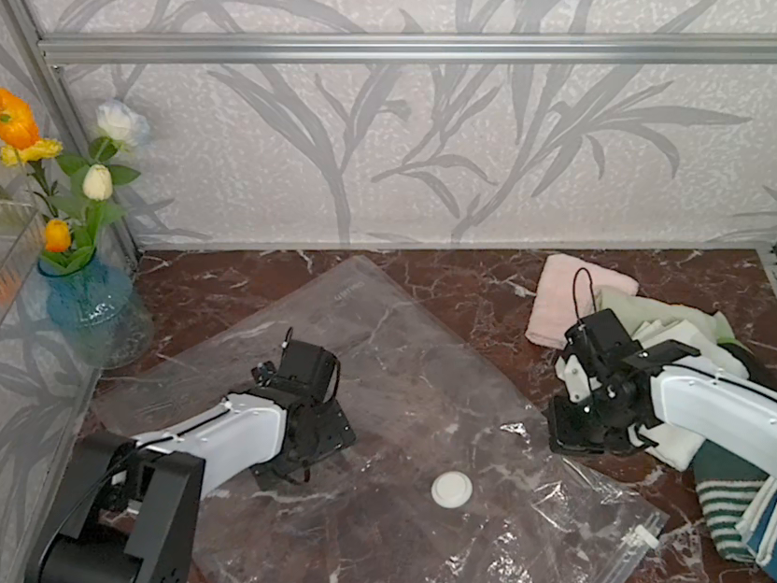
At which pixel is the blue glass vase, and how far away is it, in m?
(93, 308), 0.988 m
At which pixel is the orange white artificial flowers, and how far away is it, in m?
(78, 187), 0.911 m
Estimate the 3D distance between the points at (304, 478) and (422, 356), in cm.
31.6
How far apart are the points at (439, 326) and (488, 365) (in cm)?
11.9
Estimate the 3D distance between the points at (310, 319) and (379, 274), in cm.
14.7
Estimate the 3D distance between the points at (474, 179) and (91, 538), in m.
0.842
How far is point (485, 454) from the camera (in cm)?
97.1
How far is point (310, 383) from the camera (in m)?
0.791
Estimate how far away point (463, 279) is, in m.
1.189
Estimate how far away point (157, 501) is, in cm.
48.5
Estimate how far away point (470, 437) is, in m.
0.997
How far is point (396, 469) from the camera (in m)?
0.963
